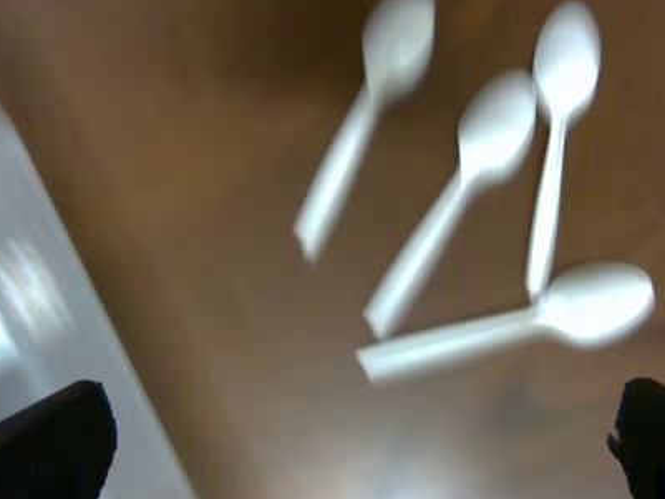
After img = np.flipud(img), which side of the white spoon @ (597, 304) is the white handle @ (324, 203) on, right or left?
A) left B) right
A)
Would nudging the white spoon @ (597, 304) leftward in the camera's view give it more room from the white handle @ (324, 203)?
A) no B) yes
A)
